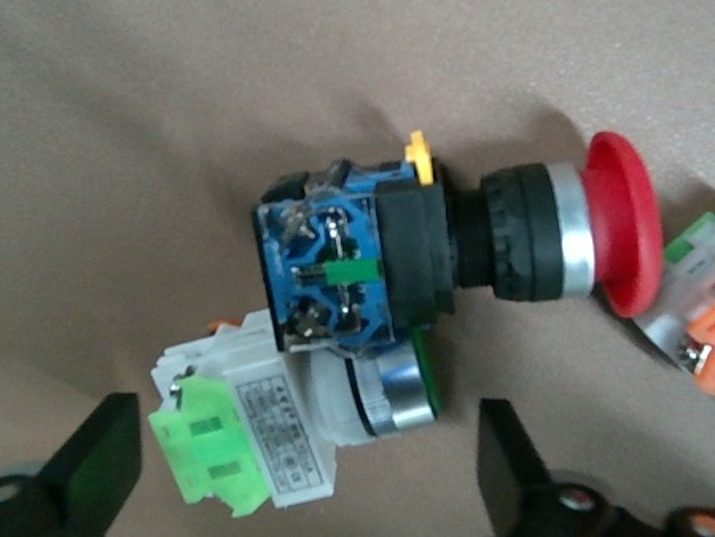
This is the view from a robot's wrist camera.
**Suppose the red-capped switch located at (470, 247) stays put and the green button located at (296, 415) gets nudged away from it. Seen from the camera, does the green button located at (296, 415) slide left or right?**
left

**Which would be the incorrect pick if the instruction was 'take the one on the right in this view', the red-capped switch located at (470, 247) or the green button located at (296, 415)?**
the green button

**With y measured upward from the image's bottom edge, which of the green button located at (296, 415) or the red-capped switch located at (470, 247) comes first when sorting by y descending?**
the red-capped switch

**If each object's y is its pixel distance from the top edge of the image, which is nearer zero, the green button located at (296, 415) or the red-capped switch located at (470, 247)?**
the red-capped switch

